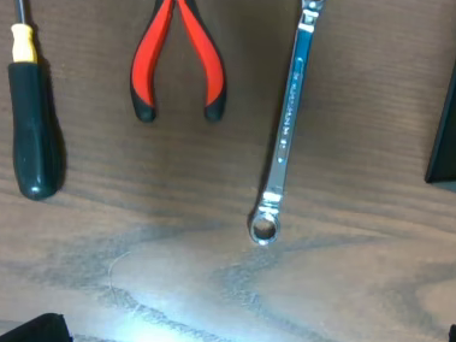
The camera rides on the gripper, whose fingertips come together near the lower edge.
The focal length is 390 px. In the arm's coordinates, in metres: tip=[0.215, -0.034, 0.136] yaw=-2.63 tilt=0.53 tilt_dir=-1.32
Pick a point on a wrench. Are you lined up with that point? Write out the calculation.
Wrench: pixel (265, 216)
Where the gripper would land: (223, 267)
Error right in the picture ≈ 0.024 m
Error up in the picture ≈ 0.032 m
Picture right, in the arm's axes = (cos(yaw), sin(yaw)) = (cos(-2.63), sin(-2.63)) = (-0.872, -0.490)
Picture up, in the arm's axes = (-sin(yaw), cos(yaw)) = (0.490, -0.872)
Move = error right × picture right + error up × picture up = 0.024 × (-0.872, -0.490) + 0.032 × (0.490, -0.872) = (-0.005, -0.040) m
Goal = tip + move = (0.215, -0.034) + (-0.005, -0.040) = (0.210, -0.074) m
Distance to move = √((-0.005)² + (-0.040)²) = 0.040 m
Lined up (within 0.02 m)? 0.040 ≥ 0.02, so no
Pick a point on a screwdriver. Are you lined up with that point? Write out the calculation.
Screwdriver: pixel (37, 152)
Where the gripper would land: (223, 267)
Error right in the picture ≈ -0.103 m
Error up in the picture ≈ 0.064 m
Picture right, in the arm's axes = (cos(yaw), sin(yaw)) = (cos(-2.63), sin(-2.63)) = (-0.872, -0.490)
Picture up, in the arm's axes = (-sin(yaw), cos(yaw)) = (0.490, -0.872)
Move = error right × picture right + error up × picture up = -0.103 × (-0.872, -0.490) + 0.064 × (0.490, -0.872) = (0.121, -0.005) m
Goal = tip + move = (0.215, -0.034) + (0.121, -0.005) = (0.336, -0.039) m
Distance to move = √(0.121² + (-0.005)²) = 0.121 m
Lined up (within 0.02 m)? 0.121 ≥ 0.02, so no
